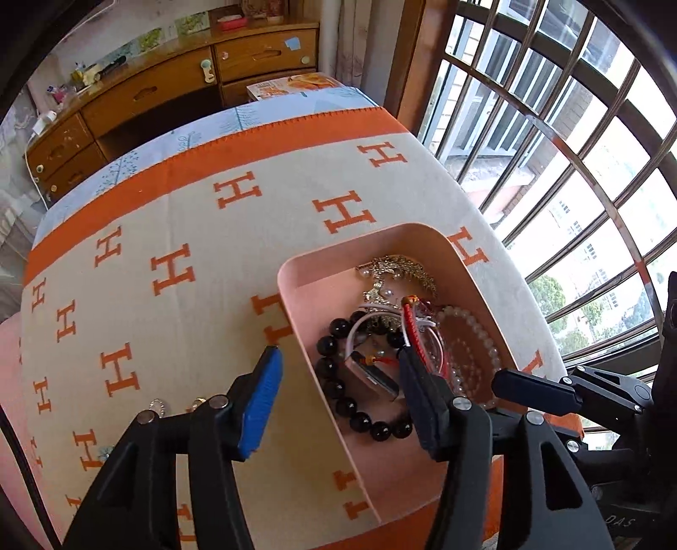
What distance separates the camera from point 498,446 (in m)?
0.06

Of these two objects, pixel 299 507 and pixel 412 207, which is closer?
pixel 299 507

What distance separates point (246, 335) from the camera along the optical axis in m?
0.19

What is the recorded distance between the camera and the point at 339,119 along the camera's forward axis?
310mm

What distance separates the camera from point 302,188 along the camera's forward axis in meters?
0.25

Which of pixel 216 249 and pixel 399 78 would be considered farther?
pixel 399 78

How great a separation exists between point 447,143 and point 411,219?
2.003 ft

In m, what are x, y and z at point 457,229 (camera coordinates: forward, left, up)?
(0.244, -0.125, 0.060)

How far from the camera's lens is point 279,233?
22.8cm

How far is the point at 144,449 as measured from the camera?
4.9 centimetres

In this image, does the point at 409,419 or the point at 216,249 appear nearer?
the point at 409,419

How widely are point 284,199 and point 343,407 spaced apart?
19.4 cm

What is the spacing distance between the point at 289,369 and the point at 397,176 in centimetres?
22.7

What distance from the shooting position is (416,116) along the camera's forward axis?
2.260 feet

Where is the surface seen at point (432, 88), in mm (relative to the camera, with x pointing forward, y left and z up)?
(569, -287, 596)

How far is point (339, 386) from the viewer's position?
0.17 m

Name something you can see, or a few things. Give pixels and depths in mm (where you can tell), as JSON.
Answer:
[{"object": "pink tray", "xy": [292, 296]}, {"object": "ring", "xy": [159, 406]}, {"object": "pearl bracelet", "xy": [472, 339]}, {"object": "gilt hair comb", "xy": [398, 269], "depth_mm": 211}, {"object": "black bead bracelet", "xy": [339, 387]}]

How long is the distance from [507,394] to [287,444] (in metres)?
0.15
